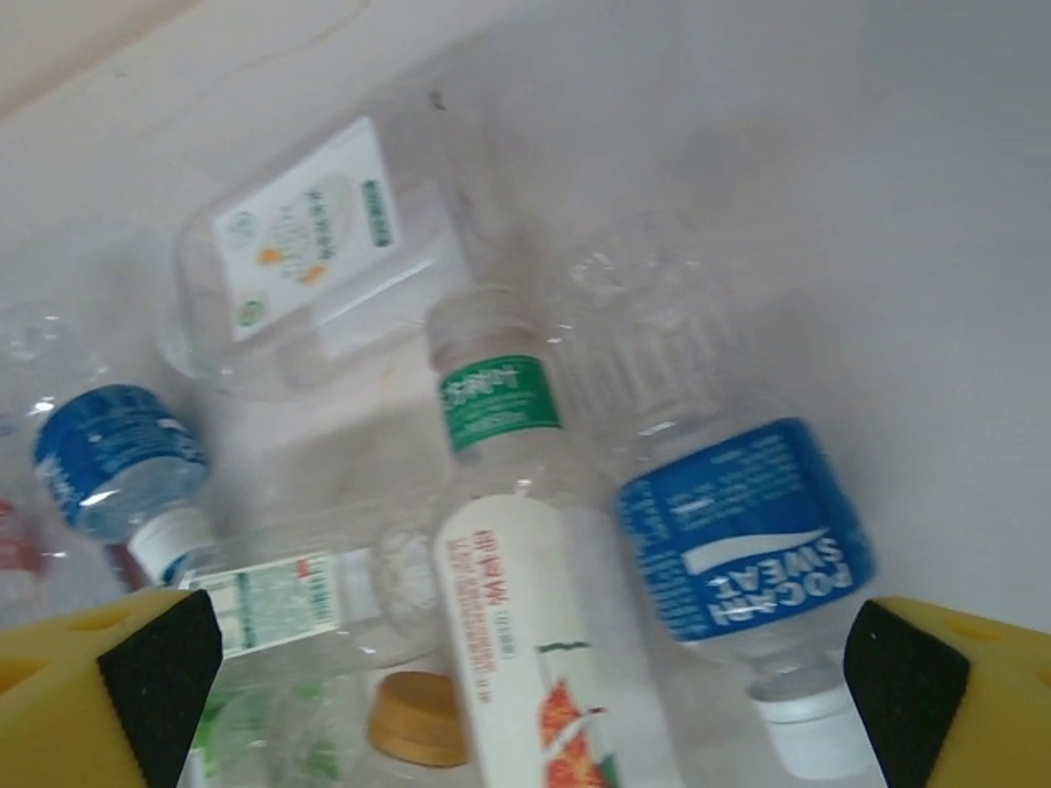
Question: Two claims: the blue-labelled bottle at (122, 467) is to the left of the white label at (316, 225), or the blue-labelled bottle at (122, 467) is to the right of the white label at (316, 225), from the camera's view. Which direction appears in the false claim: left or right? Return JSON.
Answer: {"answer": "right"}

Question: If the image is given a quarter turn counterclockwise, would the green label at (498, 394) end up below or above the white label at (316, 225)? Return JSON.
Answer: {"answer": "above"}

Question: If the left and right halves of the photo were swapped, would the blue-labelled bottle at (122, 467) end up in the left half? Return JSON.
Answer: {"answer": "no"}

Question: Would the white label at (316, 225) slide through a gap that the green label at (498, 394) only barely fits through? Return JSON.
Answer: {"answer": "no"}

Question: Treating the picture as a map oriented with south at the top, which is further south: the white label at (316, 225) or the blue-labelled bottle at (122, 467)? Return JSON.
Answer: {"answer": "the white label"}

